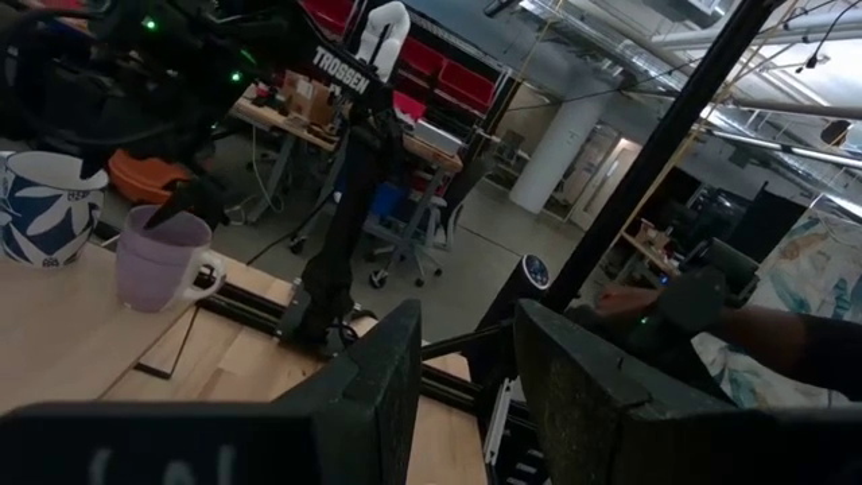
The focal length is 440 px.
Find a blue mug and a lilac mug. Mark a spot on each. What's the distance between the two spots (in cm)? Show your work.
Blue mug: at (51, 206), depth ≈ 44.0 cm
Lilac mug: at (163, 253), depth ≈ 46.5 cm
Offset in the image plane ≈ 11.1 cm
Depth offset = 46.5 − 44.0 = 2.5 cm
Straight-line distance = √(offset in the image plane² + depth offset²) = √(11.1² + 2.5²) = 11.4 cm
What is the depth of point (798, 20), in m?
3.542
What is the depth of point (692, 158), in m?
5.244
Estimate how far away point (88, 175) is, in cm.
46.5
